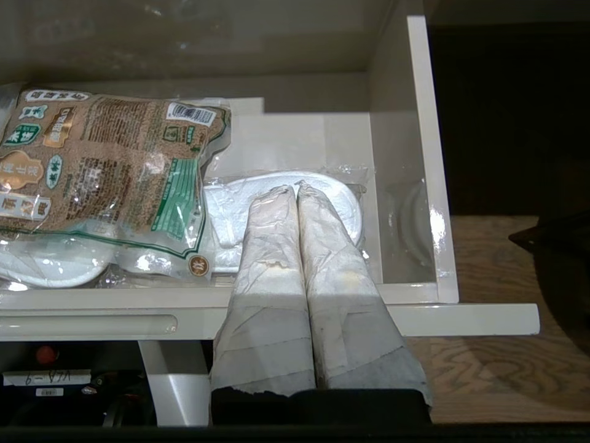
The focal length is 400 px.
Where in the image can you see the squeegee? I can't spot any squeegee.
